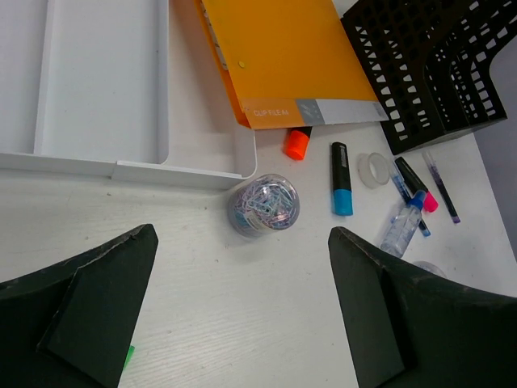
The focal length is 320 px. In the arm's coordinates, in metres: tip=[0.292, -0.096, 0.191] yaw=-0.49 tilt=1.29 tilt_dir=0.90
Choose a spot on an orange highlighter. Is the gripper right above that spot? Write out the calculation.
Orange highlighter: at (297, 143)
Where the gripper would land: (150, 271)
Error right in the picture: about 0.160 m
Error up in the picture: about 0.168 m
Picture right, in the arm's axes = (cos(yaw), sin(yaw)) = (cos(-0.49), sin(-0.49)) = (0.882, -0.471)
Picture up, in the arm's axes = (-sin(yaw), cos(yaw)) = (0.471, 0.882)
Move = error right * picture right + error up * picture up = 0.160 * (0.882, -0.471) + 0.168 * (0.471, 0.882) = (0.220, 0.073) m
Target = tip + move = (0.292, -0.096) + (0.220, 0.073) = (0.512, -0.023) m
Length of the move = sqrt(0.220^2 + 0.073^2) = 0.232 m
Lined up (within 0.02 m)? 0.232 >= 0.02, so no
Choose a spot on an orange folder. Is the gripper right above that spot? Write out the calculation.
Orange folder: at (283, 56)
Where the gripper would land: (150, 271)
Error right in the picture: about 0.115 m
Error up in the picture: about 0.258 m
Picture right, in the arm's axes = (cos(yaw), sin(yaw)) = (cos(-0.49), sin(-0.49)) = (0.882, -0.471)
Picture up, in the arm's axes = (-sin(yaw), cos(yaw)) = (0.471, 0.882)
Move = error right * picture right + error up * picture up = 0.115 * (0.882, -0.471) + 0.258 * (0.471, 0.882) = (0.223, 0.173) m
Target = tip + move = (0.292, -0.096) + (0.223, 0.173) = (0.515, 0.077) m
Length of the move = sqrt(0.223^2 + 0.173^2) = 0.282 m
Lined up (within 0.02 m)? 0.282 >= 0.02, so no
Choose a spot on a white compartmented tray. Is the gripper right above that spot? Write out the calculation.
White compartmented tray: at (105, 81)
Where the gripper would land: (150, 271)
Error right in the picture: about -0.067 m
Error up in the picture: about 0.177 m
Picture right, in the arm's axes = (cos(yaw), sin(yaw)) = (cos(-0.49), sin(-0.49)) = (0.882, -0.471)
Picture up, in the arm's axes = (-sin(yaw), cos(yaw)) = (0.471, 0.882)
Move = error right * picture right + error up * picture up = -0.067 * (0.882, -0.471) + 0.177 * (0.471, 0.882) = (0.024, 0.188) m
Target = tip + move = (0.292, -0.096) + (0.024, 0.188) = (0.316, 0.092) m
Length of the move = sqrt(0.024^2 + 0.188^2) = 0.190 m
Lined up (within 0.02 m)? 0.190 >= 0.02, so no
